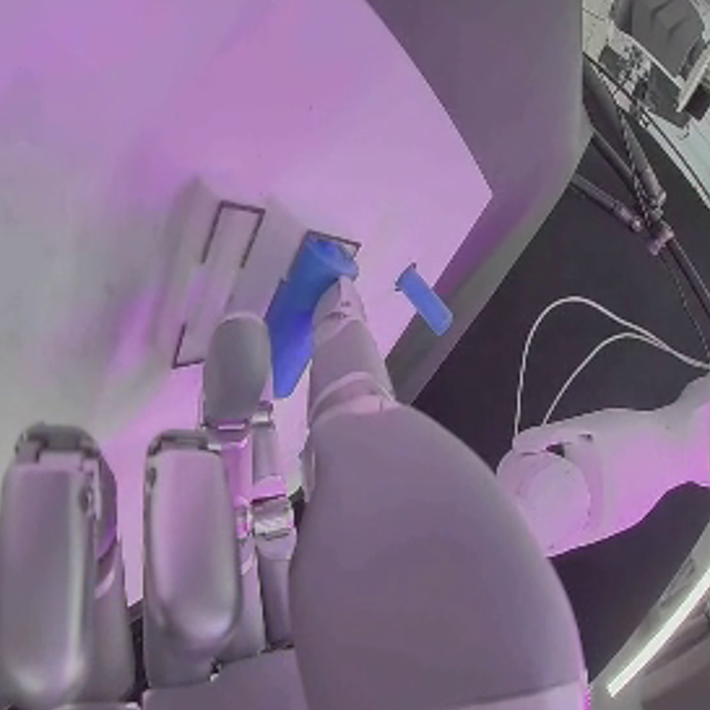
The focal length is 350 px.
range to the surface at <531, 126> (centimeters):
28.9
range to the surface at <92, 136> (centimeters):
6.7
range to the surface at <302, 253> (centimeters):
13.5
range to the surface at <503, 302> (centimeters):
72.2
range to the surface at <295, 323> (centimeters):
14.5
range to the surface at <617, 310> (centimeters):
60.4
